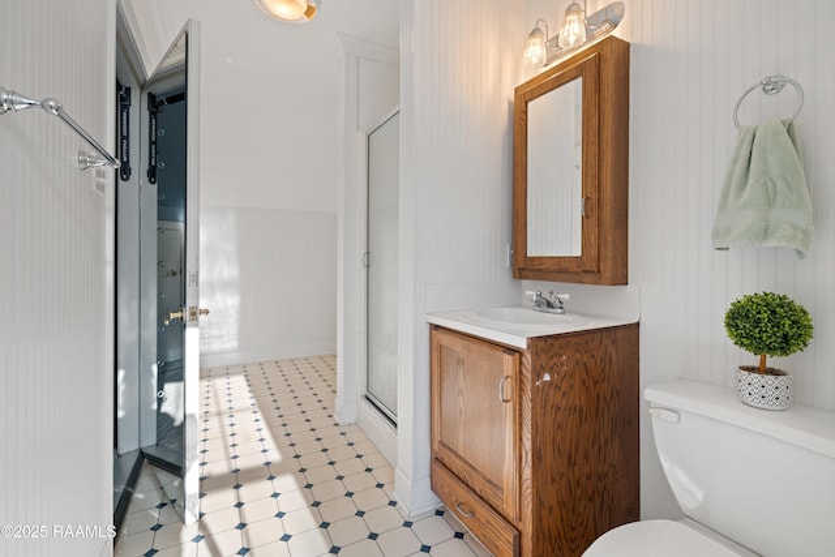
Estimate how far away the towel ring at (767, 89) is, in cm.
111.7
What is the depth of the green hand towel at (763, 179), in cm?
106.5
